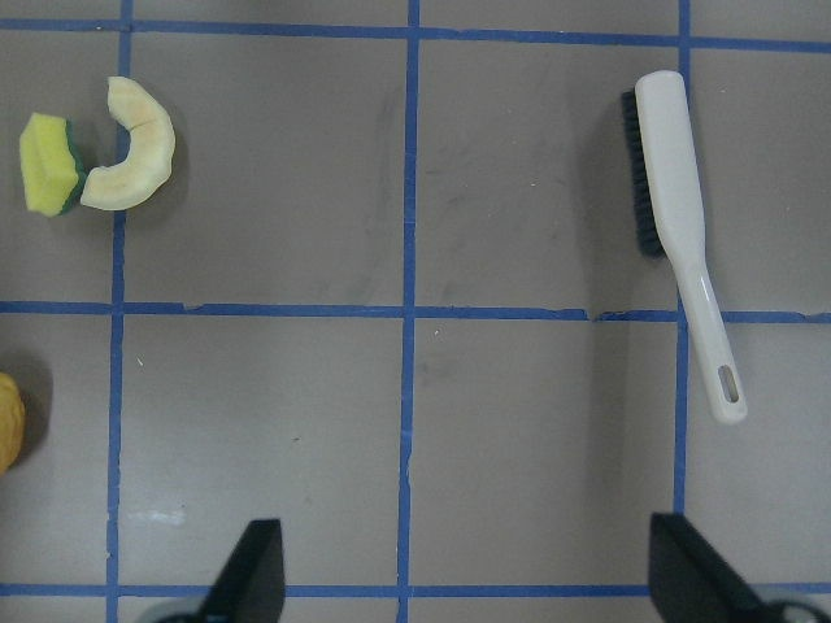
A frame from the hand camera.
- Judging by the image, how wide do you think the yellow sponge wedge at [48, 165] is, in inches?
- 1.9 inches
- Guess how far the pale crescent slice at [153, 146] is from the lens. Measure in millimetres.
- 481 millimetres
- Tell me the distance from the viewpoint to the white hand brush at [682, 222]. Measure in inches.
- 18.2 inches
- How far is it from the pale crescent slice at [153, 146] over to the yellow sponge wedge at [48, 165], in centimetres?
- 8.0 centimetres
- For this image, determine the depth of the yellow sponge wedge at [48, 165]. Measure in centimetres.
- 46.7 centimetres
